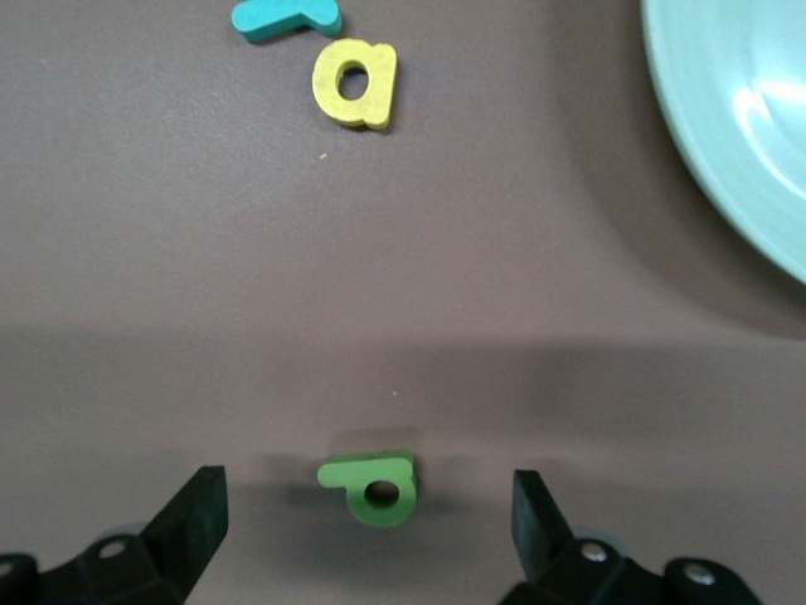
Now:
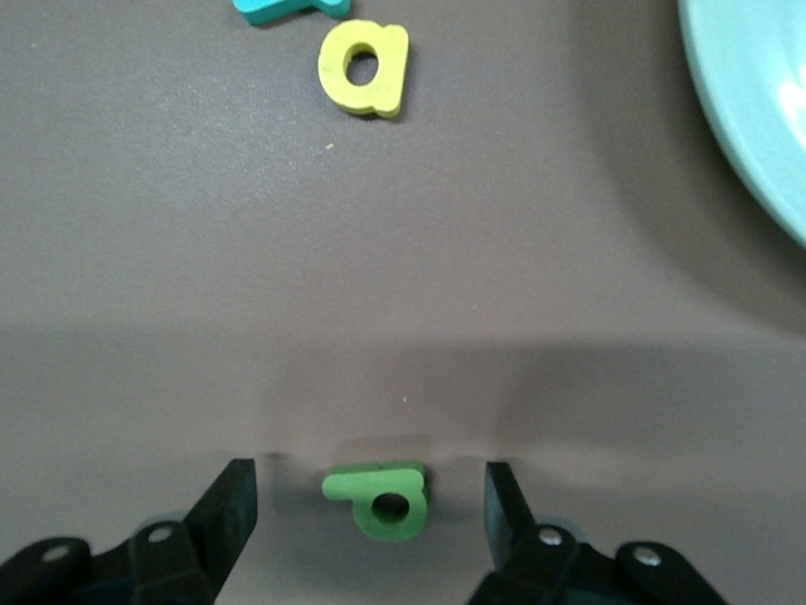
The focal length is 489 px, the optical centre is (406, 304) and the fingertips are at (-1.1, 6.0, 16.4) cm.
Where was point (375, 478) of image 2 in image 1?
[367, 467]
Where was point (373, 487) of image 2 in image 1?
[365, 475]
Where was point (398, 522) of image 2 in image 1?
[389, 507]
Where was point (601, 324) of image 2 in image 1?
[577, 322]
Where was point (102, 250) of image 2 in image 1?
[109, 253]
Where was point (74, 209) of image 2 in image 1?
[82, 215]
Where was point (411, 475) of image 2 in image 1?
[400, 464]
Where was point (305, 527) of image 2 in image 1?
[301, 513]
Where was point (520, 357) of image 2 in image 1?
[504, 353]
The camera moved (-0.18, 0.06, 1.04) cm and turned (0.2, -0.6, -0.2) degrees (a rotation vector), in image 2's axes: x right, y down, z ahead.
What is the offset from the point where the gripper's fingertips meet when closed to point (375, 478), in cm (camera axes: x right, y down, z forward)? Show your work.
Same point in image 1: (367, 467)
Lens distortion: small
With the camera's turn undone = (367, 467) rotated by (-0.2, 0.6, 0.2) degrees = (372, 469)
Shift in y = 469 − 478 = -9 px, too small to triangulate
Estimated depth ≈ 15.2 cm
Right of the camera = (x − centre x) × depth ÷ focal length = (375 − 406) × 15.2 ÷ 489 = -1.0 cm
Down from the camera = (y − centre y) × depth ÷ focal length = (478 − 304) × 15.2 ÷ 489 = 5.4 cm
From the fingertips = (right, down, depth) − fingertips = (-1.0, 5.4, 15.2) − (-1.1, 6.0, 16.4) = (0.1, -0.6, -1.2) cm
Between the fingers? yes
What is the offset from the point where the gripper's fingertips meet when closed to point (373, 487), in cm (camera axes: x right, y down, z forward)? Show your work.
Same point in image 1: (365, 475)
Lens distortion: small
With the camera's turn undone = (365, 475) rotated by (-0.2, 0.6, 0.2) degrees = (370, 477)
Shift in y = 477 − 487 = -10 px
Pixels from centre = 477 − 304 = 173 px
Depth = (focal length × move down − pixels from centre × move ahead) ÷ shift = (489 × 0.06 − 173 × 1.04) ÷ (-10) = (29.34 − 179.92) ÷ (-10) = -150.58 ÷ (-10) = 15.1 cm
Right of the camera = (x − centre x) × depth ÷ focal length = (373 − 406) × 15.1 ÷ 489 = -1.0 cm
Down from the camera = (y − centre y) × depth ÷ focal length = (487 − 304) × 15.1 ÷ 489 = 5.7 cm
From the fingertips = (right, down, depth) − fingertips = (-1.0, 5.7, 15.1) − (-1.1, 6.0, 16.4) = (0.1, -0.3, -1.3) cm
Between the fingers? yes
